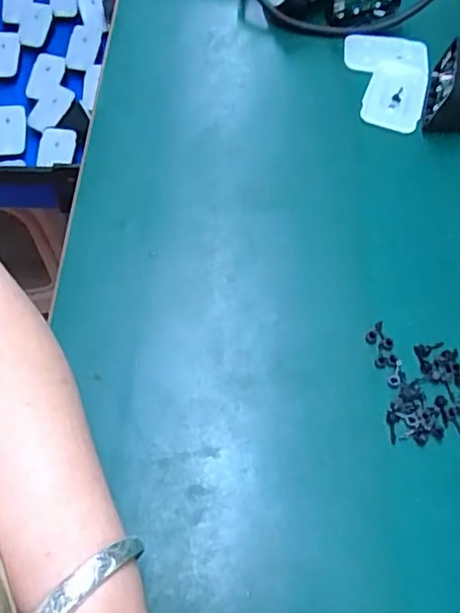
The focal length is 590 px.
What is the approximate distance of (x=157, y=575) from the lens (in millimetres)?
299

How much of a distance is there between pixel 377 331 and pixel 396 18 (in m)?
0.30

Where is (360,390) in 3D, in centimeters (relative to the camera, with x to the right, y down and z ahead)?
(7.7, 4.9, 35.0)

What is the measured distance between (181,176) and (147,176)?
0.079ft

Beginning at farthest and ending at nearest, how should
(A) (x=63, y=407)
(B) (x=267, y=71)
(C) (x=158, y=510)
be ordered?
(B) (x=267, y=71) > (C) (x=158, y=510) > (A) (x=63, y=407)

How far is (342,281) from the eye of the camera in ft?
1.26

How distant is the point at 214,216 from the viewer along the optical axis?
1.321ft

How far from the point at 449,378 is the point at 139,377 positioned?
185 millimetres

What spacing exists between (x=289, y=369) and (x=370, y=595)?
0.12 metres

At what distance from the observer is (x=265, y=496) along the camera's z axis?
32.0 centimetres

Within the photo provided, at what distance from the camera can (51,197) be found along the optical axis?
734mm

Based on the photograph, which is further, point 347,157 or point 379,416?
point 347,157

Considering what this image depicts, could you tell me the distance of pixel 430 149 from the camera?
1.444 ft

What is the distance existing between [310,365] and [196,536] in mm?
116

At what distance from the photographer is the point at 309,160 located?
1.405 feet

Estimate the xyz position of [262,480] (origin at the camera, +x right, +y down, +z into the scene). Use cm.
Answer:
(1.8, 9.4, 32.5)

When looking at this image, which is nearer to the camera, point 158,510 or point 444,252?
point 158,510

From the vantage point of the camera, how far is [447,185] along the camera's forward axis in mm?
423

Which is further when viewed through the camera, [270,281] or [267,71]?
[267,71]

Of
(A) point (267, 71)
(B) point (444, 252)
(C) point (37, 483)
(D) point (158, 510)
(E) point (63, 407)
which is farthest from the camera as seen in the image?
(A) point (267, 71)

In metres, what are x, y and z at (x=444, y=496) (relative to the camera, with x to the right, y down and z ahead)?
(0.117, 0.103, 0.325)

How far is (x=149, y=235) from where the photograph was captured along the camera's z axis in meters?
0.39

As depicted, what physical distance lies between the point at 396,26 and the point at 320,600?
44.6 cm
